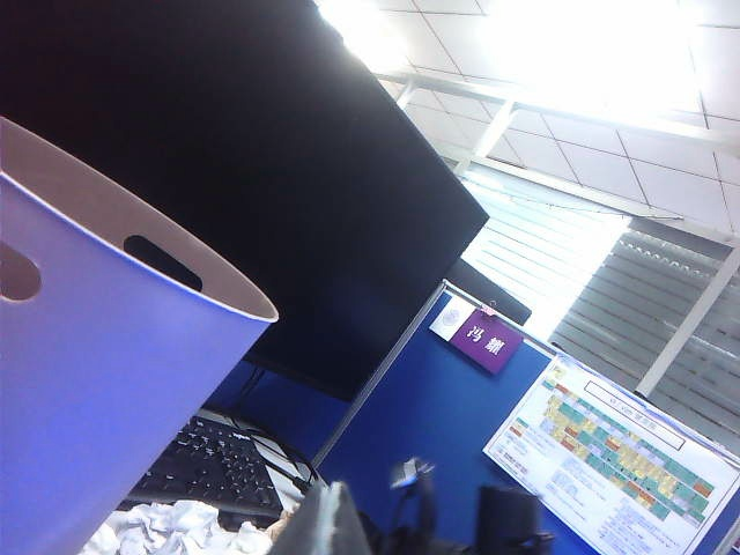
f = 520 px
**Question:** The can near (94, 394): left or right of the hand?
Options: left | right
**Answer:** left

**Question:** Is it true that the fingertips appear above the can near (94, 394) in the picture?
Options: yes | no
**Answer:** no

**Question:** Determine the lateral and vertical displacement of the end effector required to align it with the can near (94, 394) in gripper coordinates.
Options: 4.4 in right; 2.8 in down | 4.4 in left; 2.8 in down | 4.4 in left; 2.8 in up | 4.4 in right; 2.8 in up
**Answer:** 4.4 in left; 2.8 in down

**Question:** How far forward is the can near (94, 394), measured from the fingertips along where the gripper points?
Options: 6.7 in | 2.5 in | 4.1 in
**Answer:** 4.1 in

